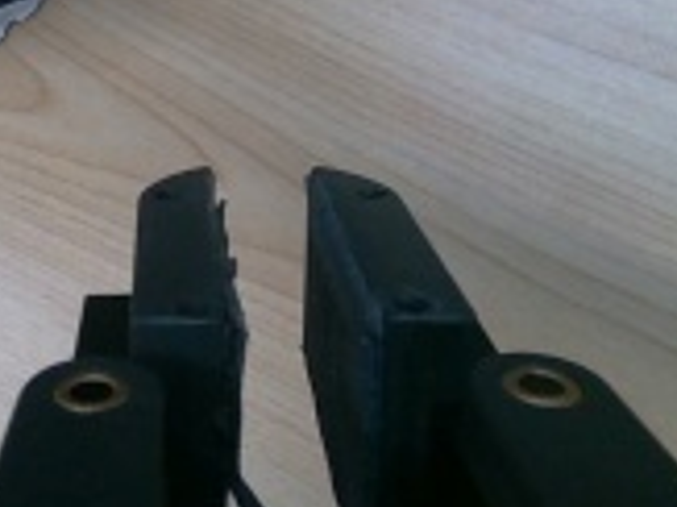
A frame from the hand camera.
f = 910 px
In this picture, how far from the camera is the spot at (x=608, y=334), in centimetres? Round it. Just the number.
18
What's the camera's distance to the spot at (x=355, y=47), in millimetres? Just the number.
183
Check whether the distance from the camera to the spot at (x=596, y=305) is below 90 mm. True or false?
false
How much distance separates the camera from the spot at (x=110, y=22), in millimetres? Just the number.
182
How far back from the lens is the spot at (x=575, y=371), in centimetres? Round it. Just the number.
8
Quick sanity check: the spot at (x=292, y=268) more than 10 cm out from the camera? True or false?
true
